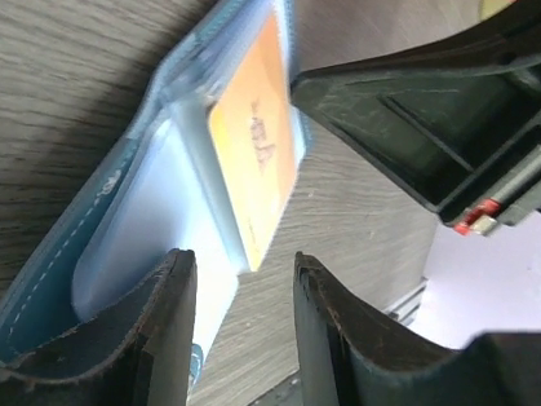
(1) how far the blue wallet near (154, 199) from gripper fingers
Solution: 3.2 cm
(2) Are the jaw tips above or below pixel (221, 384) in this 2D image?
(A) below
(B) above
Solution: B
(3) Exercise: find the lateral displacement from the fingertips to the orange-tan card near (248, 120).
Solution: 0.2 cm right
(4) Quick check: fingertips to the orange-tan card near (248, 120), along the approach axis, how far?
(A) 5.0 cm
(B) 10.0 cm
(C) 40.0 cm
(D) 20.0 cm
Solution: A
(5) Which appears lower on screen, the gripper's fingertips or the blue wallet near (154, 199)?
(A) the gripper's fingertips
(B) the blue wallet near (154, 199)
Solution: A
